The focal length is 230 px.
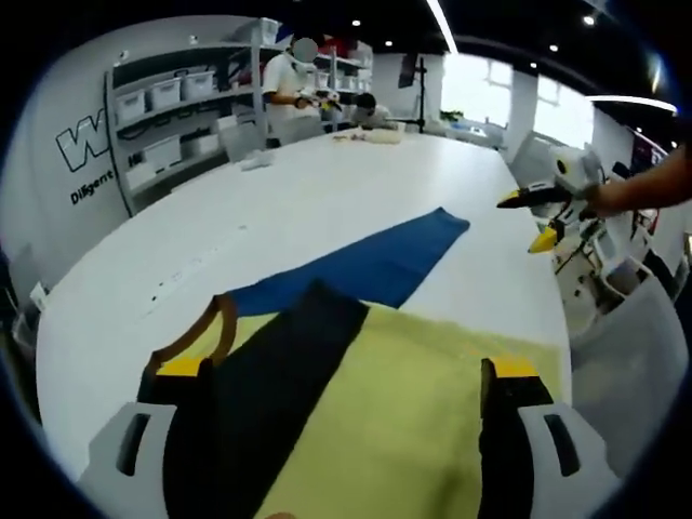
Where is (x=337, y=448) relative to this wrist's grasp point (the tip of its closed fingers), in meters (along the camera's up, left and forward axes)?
(-0.105, 0.008, 0.017)

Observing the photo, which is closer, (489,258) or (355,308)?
(355,308)

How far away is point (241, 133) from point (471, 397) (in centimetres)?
235.9

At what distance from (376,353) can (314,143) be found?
1.21 meters

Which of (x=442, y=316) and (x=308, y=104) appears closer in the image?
(x=442, y=316)

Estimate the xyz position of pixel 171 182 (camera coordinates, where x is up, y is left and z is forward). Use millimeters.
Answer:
(788, 1848, 1733)

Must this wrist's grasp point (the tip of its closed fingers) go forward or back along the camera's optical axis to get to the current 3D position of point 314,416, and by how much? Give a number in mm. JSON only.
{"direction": "forward", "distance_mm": 39}

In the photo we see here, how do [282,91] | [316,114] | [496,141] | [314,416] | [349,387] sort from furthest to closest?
[496,141]
[316,114]
[282,91]
[349,387]
[314,416]

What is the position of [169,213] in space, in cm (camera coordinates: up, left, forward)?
(13.5, 54.4, 52.0)

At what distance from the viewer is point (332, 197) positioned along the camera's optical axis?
0.52m

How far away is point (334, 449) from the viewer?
14.0cm

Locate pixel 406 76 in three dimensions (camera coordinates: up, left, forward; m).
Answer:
(1.588, -0.481, 1.490)

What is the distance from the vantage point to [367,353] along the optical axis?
0.22m

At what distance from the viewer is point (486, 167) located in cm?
85.4

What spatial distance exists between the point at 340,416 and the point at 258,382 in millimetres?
83

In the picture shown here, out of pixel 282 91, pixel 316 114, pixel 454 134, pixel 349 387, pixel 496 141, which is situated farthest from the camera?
pixel 496 141

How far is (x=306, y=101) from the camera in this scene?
1133 mm

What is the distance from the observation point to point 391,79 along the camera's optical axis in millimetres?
3974

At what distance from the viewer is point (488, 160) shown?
987 mm

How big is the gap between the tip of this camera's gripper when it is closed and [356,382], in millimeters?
94

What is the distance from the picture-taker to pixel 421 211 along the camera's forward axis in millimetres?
463

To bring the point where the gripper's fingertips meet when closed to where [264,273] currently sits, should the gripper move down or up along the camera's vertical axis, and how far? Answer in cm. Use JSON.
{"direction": "up", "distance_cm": 3.0}

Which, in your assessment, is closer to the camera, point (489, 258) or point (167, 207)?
point (489, 258)

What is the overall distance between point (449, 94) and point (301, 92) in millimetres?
4746

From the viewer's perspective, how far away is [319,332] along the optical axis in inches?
9.12

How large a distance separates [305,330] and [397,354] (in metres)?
0.10

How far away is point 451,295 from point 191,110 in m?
2.87
